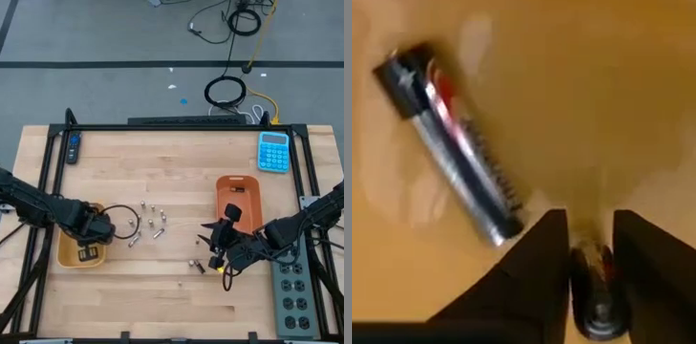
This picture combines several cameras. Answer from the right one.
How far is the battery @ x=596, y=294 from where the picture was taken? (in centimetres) Its depth is about 8.9 centimetres.
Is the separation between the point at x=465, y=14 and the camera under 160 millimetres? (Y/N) Y.
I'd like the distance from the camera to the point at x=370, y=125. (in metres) 0.118 metres from the camera.
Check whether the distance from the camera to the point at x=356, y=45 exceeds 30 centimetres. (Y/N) N.
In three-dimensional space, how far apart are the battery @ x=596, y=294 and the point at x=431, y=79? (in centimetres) Approximately 6.1 centimetres.
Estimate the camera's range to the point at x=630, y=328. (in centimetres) I'd estimate 8.8 centimetres.
